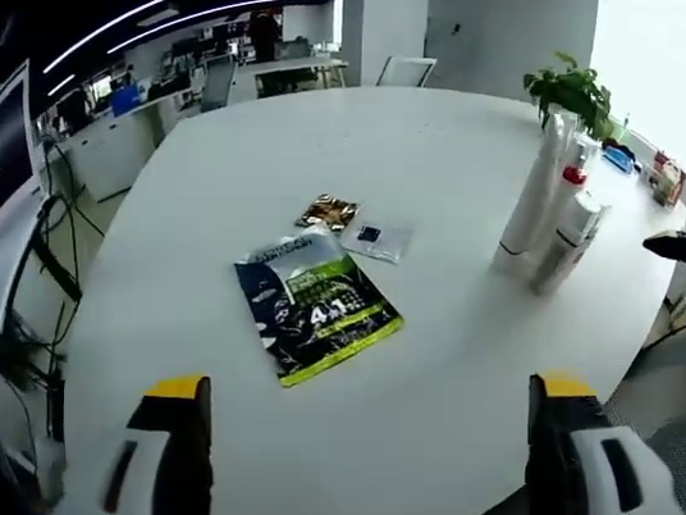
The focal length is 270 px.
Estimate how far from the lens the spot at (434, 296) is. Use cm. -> Approximately 25.1 cm.
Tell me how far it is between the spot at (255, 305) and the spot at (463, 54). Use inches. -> Approximately 139.8 in.
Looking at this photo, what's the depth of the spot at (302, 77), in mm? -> Approximately 2776 mm.
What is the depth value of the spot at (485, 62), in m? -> Approximately 2.114 m.
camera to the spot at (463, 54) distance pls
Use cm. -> Approximately 231.0 cm.
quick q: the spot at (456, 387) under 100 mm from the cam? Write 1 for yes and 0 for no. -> 0
